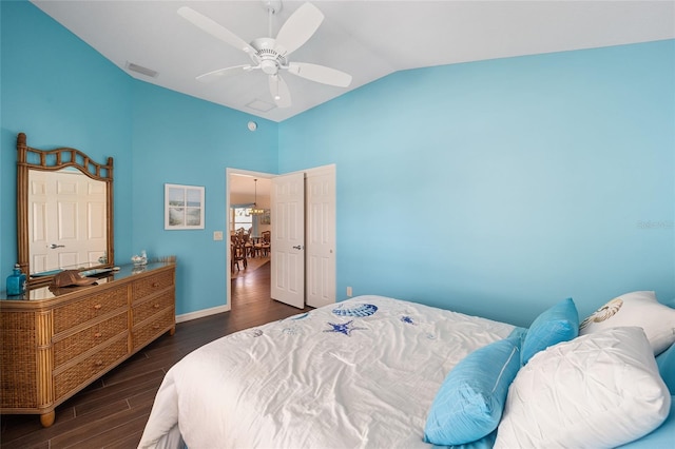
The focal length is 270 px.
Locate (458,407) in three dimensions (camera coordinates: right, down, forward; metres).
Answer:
(0.36, 0.54, 0.80)

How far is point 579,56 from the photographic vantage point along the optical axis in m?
2.06

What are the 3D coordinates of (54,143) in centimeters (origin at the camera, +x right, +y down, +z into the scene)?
(-234, -67, 226)

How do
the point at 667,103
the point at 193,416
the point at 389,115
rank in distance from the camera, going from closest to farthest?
the point at 193,416, the point at 667,103, the point at 389,115

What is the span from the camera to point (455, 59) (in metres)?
2.57

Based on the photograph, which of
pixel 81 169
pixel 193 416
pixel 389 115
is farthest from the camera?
pixel 389 115

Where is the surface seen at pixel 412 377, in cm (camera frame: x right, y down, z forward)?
(33, 67, 119)

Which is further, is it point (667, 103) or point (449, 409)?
point (667, 103)

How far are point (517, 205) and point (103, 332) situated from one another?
3554 millimetres

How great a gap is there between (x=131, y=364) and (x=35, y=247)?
4.12ft

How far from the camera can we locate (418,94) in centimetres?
291

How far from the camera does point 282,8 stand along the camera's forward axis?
205 centimetres

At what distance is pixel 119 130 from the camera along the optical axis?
2.99 metres

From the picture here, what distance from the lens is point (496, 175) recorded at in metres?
2.43

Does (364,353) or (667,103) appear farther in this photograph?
(667,103)

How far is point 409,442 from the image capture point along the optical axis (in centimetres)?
84

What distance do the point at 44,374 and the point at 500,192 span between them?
11.8ft

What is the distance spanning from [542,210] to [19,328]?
3.78 metres

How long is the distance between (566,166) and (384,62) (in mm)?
1939

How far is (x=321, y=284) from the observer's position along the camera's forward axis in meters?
3.96

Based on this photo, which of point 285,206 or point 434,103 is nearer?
point 434,103

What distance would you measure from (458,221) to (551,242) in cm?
73

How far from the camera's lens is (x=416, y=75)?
2.93 m
